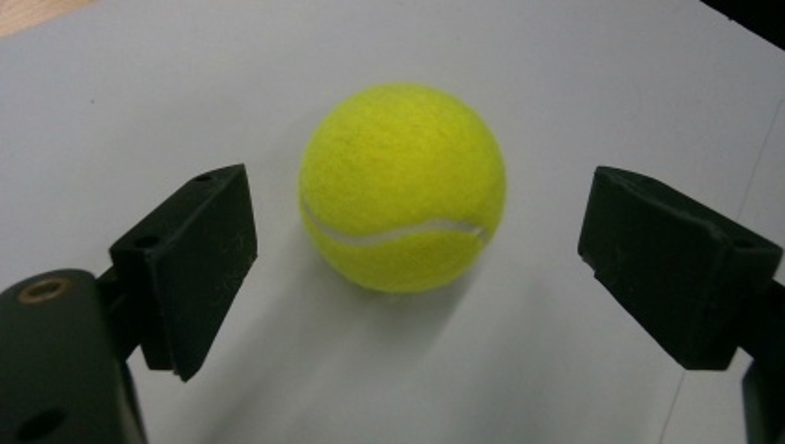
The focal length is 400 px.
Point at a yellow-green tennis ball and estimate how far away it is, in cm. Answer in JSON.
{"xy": [404, 184], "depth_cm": 10.1}
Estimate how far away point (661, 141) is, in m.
0.219
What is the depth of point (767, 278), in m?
0.065
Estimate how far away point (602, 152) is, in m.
0.206
